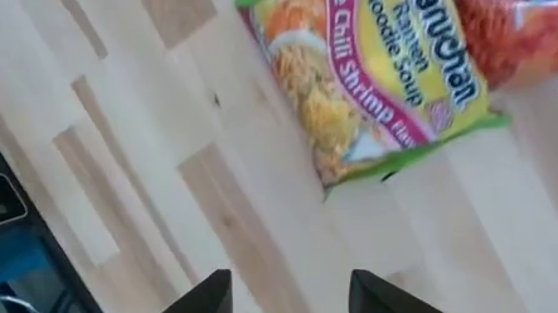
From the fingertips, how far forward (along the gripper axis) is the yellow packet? 142 mm.
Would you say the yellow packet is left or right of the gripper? Right.
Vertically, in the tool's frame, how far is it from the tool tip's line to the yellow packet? 47 mm up.
